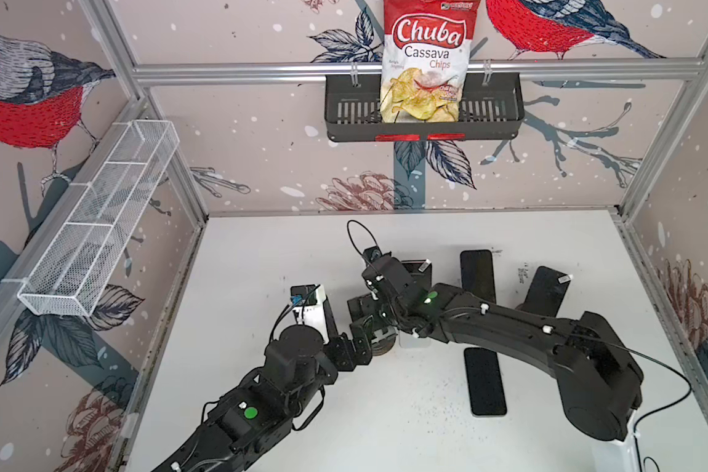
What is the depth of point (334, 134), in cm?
94.3
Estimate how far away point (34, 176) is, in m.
0.722
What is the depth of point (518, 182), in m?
1.220
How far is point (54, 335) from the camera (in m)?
0.756
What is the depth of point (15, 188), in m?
0.693
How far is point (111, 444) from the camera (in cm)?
88.9
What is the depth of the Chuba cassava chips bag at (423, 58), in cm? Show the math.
Actual size ≈ 16.7 cm
Opposite edges: (380, 55), (466, 62)
Apparent size = √((466 − 380)² + (62 − 55)²) = 86 px
Focal length ≈ 450 px
Distance = focal length × actual size ÷ apparent size = 450 × 16.7 ÷ 86 = 87.4 cm
